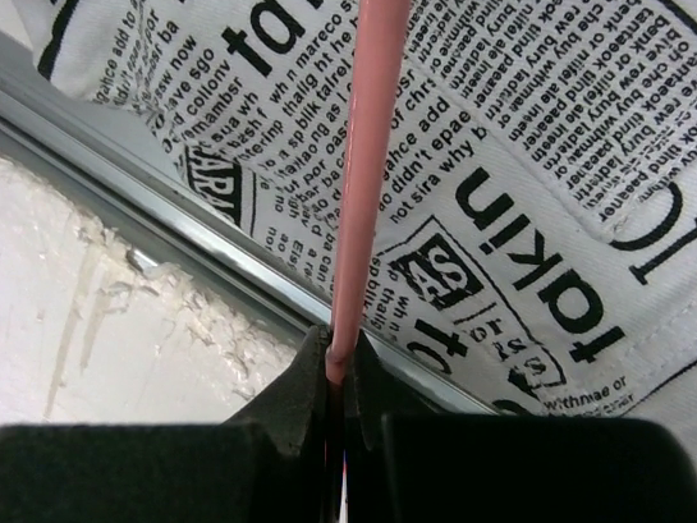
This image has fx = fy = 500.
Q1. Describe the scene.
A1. A dark gripper at the bottom of the view holds a thin pink rod that extends up past the top edge. Behind it is a white fabric printed with black text, lying next to a metal strip that runs diagonally. At the lower left is a pale surface with rough, flaky whitish material along its edge.

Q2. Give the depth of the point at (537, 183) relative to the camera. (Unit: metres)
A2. 0.125

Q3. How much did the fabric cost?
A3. I can't tell what the fabric cost from a photo.

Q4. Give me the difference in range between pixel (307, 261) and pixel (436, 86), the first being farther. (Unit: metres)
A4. 0.041

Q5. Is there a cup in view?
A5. No, there's no cup in view.

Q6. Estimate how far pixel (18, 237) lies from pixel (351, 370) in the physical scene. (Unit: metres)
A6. 0.167

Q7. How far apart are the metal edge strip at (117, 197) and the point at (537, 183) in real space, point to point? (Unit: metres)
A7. 0.150

